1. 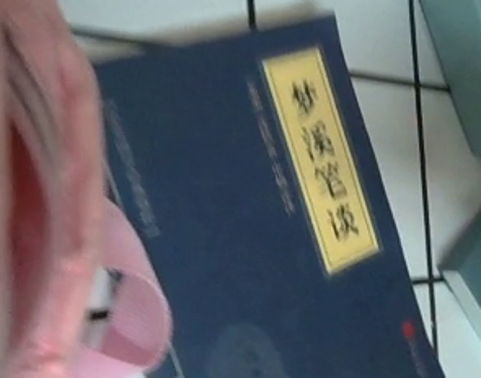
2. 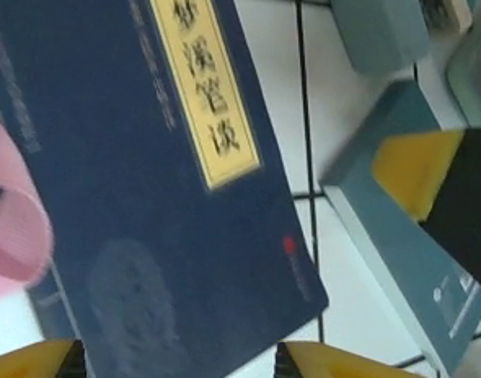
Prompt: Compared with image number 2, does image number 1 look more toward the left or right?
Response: Left

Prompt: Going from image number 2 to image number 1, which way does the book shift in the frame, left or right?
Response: Right

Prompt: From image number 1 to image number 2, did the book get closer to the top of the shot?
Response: Yes

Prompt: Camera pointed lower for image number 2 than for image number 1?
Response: Yes

